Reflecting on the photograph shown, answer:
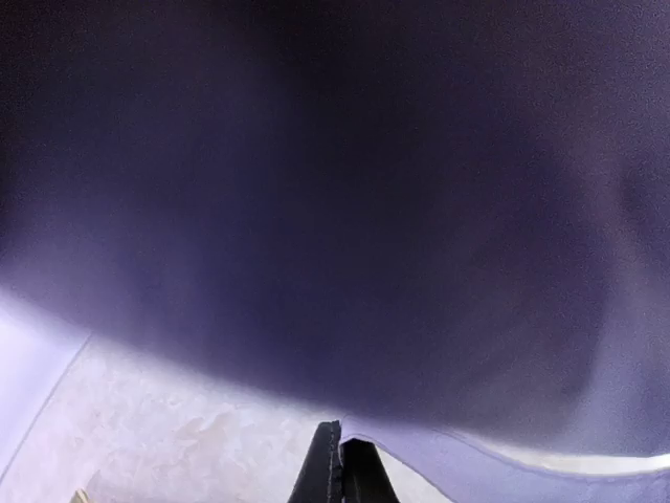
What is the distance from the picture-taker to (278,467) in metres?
0.197

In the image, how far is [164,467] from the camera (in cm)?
21.6

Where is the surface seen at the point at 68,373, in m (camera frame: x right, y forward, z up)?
(-0.293, 0.317, -0.133)

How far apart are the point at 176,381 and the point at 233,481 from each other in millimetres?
102

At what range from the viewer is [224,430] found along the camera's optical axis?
8.87 inches

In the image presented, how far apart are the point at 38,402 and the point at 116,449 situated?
0.596 feet

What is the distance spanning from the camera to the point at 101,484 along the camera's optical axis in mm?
217

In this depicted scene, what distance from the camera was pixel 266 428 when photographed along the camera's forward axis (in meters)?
0.218

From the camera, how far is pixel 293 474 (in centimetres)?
19.2

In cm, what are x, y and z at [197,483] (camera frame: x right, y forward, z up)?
(-9.3, 20.3, -15.5)

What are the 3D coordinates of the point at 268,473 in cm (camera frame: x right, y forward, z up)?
(-4.1, 19.7, -13.5)

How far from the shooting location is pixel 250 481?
196mm

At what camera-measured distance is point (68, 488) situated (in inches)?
8.66

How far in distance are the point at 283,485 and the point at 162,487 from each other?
0.320 ft

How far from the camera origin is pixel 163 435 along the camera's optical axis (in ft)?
0.770
